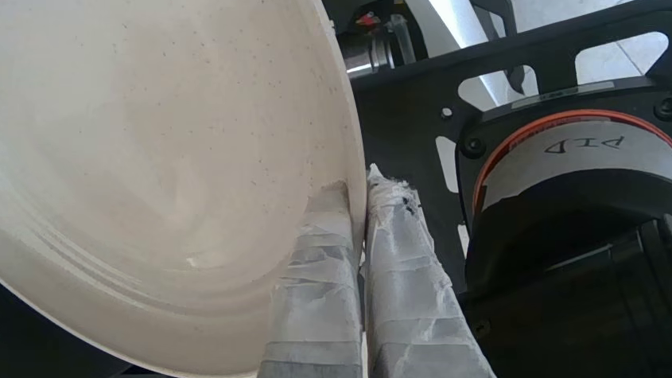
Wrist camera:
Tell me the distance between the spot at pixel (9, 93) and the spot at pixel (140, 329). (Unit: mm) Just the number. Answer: 110
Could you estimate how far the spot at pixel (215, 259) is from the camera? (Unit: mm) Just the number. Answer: 210
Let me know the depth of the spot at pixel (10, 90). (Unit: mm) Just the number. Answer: 201
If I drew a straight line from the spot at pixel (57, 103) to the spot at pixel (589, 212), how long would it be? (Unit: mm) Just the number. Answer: 199
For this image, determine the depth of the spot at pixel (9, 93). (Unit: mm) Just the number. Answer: 201
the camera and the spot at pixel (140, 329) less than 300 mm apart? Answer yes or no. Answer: yes
